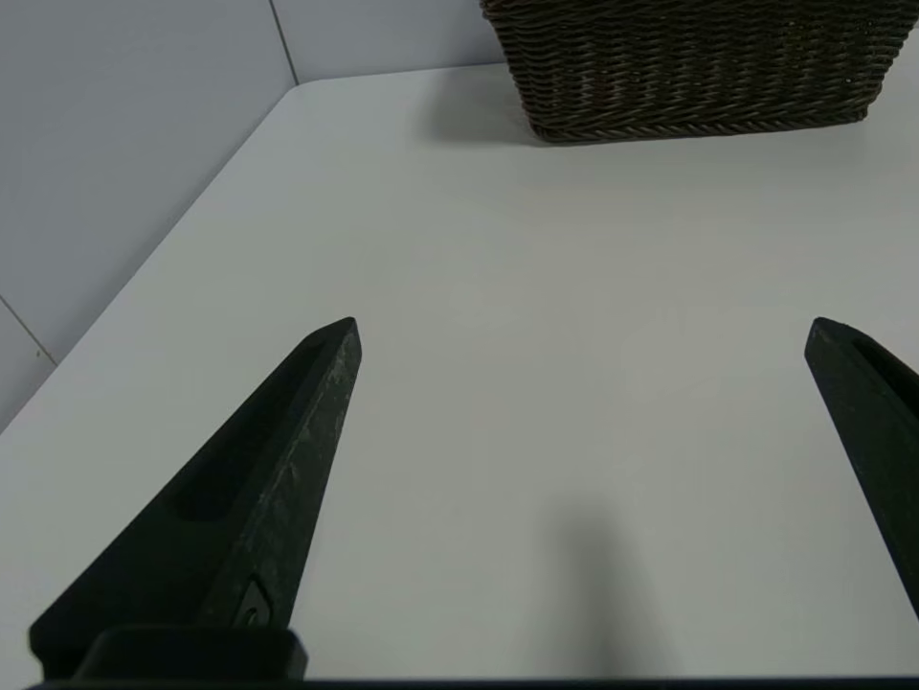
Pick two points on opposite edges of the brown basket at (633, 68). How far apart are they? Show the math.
Real size: about 24.5 cm
Edge pixels: (510, 70), (885, 70)
Size in the image = 885 - 510 = 375 px
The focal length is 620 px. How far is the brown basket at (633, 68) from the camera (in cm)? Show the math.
Depth = focal length * real size / size in the image = 620 * 24.5 / 375 = 40.5 cm
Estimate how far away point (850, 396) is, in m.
0.105
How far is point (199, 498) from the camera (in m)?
0.077
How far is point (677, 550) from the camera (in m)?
0.222
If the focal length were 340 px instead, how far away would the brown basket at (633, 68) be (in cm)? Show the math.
Depth = focal length * real size / size in the image = 340 * 24.5 / 375 = 22.2 cm
